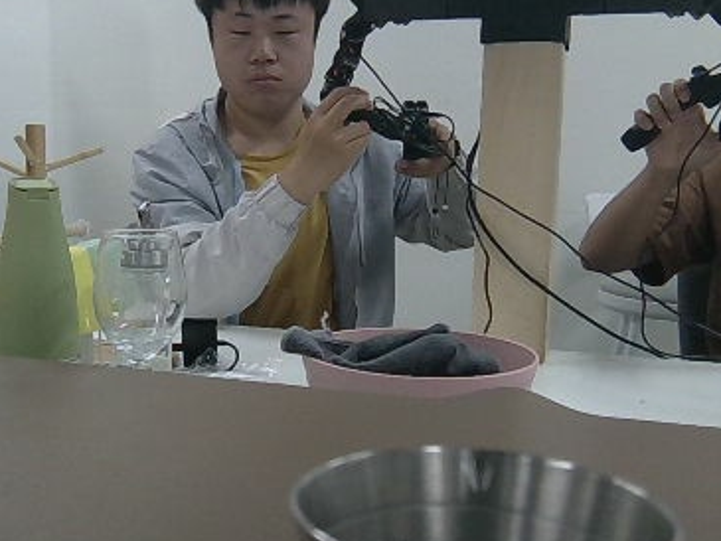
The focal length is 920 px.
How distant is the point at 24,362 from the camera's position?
2.177 ft

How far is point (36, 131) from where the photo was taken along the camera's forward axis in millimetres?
1083

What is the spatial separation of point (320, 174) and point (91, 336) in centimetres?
49.8

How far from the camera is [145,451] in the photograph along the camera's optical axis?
475 millimetres

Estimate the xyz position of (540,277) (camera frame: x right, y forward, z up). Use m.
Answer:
(0.220, 1.156, -0.009)

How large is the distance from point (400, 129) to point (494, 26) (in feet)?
0.579

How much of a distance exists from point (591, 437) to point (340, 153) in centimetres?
74.6

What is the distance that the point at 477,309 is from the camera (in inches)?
46.11

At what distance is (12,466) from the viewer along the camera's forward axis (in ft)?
1.453

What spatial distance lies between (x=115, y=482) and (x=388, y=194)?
1027mm

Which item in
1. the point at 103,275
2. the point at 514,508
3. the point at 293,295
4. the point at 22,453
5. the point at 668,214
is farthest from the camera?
the point at 668,214

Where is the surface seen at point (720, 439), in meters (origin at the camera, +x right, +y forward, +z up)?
(0.202, 0.534, -0.096)

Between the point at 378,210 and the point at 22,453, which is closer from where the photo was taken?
the point at 22,453

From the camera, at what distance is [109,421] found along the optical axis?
0.523 m

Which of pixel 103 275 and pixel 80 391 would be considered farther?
pixel 103 275

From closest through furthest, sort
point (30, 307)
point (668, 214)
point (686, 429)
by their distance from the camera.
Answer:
1. point (686, 429)
2. point (30, 307)
3. point (668, 214)

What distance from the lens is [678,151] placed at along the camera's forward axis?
1.285m

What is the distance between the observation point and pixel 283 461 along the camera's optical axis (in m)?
0.470

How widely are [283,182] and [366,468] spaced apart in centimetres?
111.6

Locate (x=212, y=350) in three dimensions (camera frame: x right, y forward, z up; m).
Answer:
(-0.174, 1.066, -0.094)

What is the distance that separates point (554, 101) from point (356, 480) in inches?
42.33

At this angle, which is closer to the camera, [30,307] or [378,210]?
[30,307]

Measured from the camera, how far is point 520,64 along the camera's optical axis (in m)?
1.144
